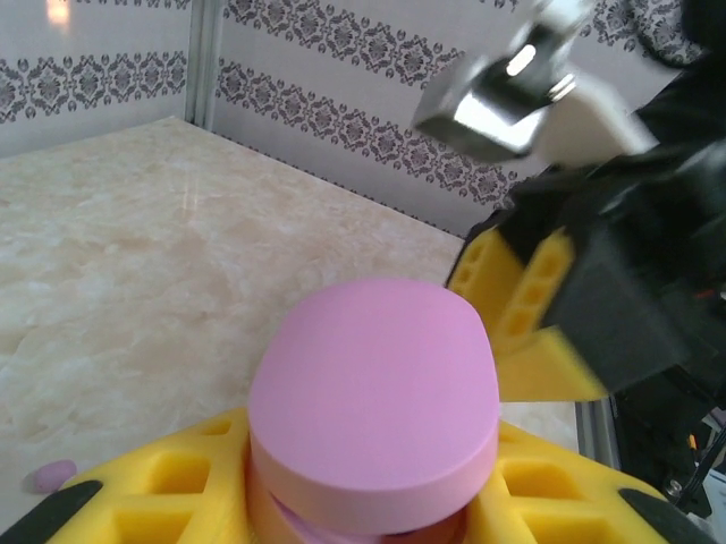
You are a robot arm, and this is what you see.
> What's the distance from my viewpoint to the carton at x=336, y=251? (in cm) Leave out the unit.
No carton in view.
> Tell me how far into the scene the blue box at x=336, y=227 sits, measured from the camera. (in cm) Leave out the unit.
Not in this picture.
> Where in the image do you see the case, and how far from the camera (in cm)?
x=376, y=397, 6.5 centimeters
